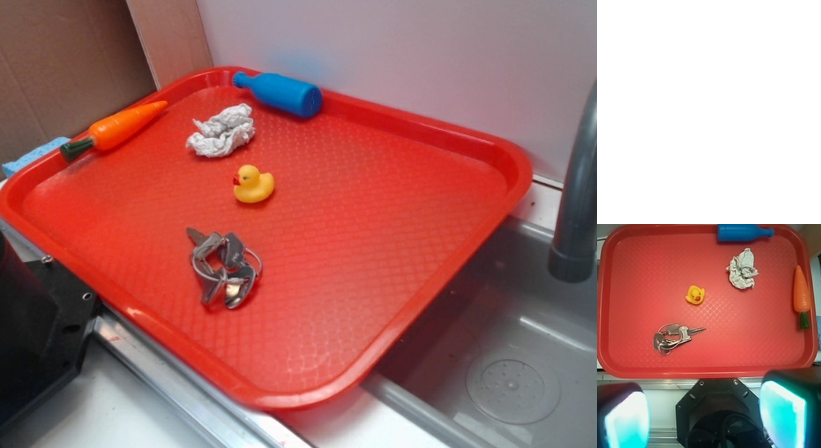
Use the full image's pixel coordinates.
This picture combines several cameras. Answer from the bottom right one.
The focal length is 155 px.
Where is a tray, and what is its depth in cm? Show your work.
Position in the image: (635, 364)
Opposite edges: (597, 301), (813, 301)
Span in pixels = 813 - 597 = 216 px
Physical span ≈ 41.6 cm
Distance = focal length * physical span / span in pixels = 155 * 41.6 / 216 = 29.9 cm
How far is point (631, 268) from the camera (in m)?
0.302
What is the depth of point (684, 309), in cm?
29.6
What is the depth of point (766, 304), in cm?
29.8
